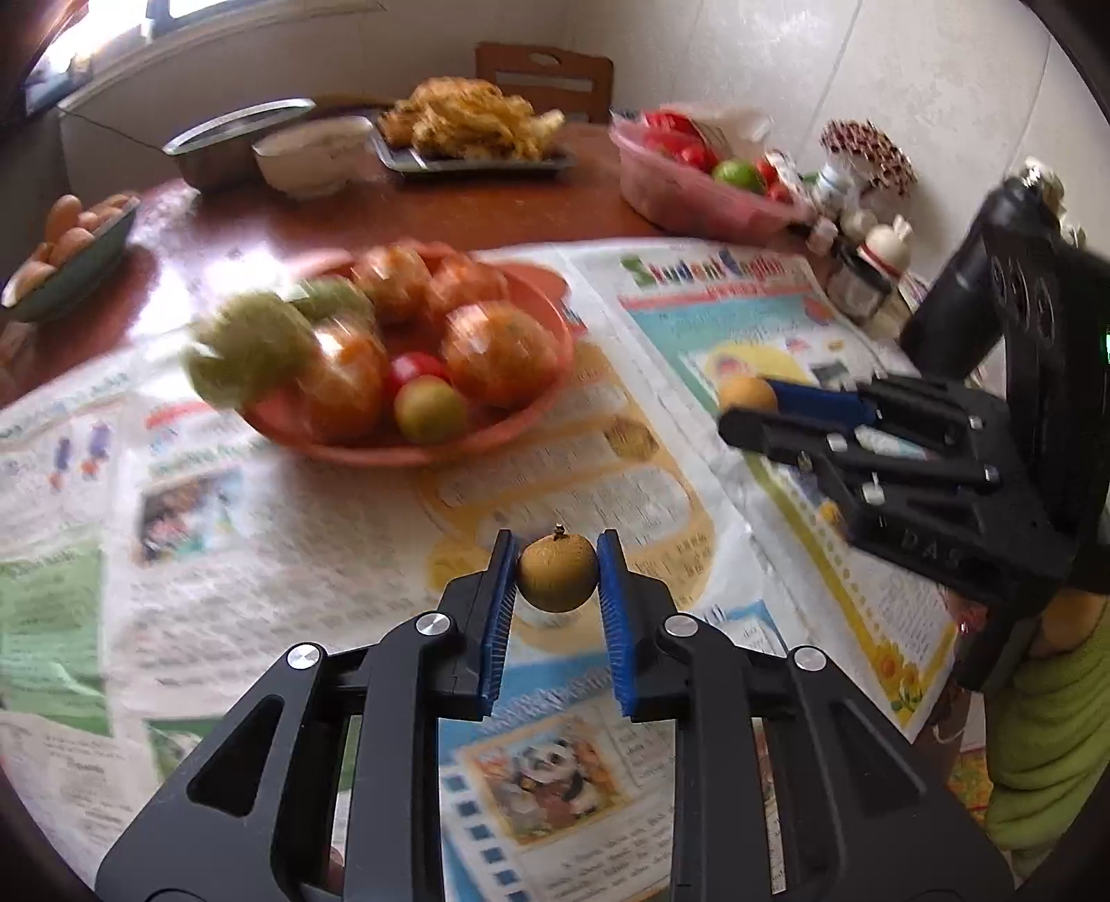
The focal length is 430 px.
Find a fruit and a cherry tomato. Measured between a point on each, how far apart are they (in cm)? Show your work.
Fruit: pixel (556, 568), depth ≈ 11.0 cm
Cherry tomato: pixel (414, 364), depth ≈ 15.9 cm
Offset in the image plane ≈ 8.4 cm
Depth offset = 15.9 - 11.0 = 4.9 cm
Total distance = sqrt(offset in the image plane^2 + depth offset^2) = sqrt(8.4^2 + 4.9^2) = 9.7 cm
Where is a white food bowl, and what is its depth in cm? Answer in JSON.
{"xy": [306, 161], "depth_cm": 24.9}
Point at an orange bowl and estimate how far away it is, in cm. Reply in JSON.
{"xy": [538, 289], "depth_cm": 20.4}
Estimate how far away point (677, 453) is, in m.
0.193
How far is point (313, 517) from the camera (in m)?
0.141
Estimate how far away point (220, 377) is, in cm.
10.8
